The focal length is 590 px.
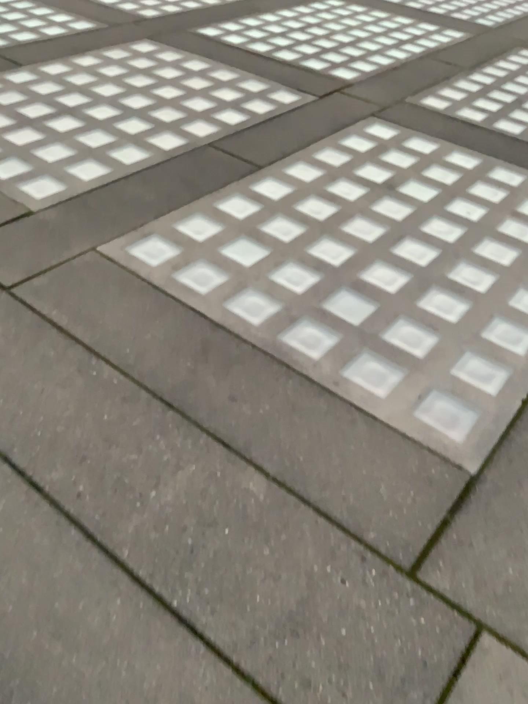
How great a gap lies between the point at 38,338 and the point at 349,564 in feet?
4.13

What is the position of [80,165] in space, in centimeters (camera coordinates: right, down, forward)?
(-94, -92, 305)

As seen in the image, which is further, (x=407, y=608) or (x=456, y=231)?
(x=456, y=231)

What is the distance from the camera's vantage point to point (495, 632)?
139 centimetres

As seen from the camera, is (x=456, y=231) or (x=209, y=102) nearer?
(x=456, y=231)

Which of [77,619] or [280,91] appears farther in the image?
[280,91]

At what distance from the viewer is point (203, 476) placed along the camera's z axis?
5.45ft

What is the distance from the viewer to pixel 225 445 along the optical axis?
5.73ft

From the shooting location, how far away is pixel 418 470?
5.68 feet

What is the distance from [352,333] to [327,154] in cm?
159

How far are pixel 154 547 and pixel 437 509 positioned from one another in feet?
2.54

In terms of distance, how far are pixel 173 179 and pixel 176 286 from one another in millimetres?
925

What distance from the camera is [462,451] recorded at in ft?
5.89

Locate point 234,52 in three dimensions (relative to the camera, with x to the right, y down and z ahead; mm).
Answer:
(-231, -2310, 4672)

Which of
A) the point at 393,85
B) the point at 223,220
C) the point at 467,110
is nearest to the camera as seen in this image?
the point at 223,220

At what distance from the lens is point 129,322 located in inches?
83.9

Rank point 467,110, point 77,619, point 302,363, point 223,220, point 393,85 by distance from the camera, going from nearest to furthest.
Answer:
1. point 77,619
2. point 302,363
3. point 223,220
4. point 467,110
5. point 393,85

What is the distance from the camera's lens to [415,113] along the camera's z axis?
4.01 meters

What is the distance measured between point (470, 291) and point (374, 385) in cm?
76

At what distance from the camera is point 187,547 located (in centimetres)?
149

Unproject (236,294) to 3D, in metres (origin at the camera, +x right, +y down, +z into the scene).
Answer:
(-0.10, -0.20, 2.32)

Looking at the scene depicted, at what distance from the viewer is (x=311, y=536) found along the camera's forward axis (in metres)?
1.54

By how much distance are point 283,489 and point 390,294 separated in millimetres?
1066
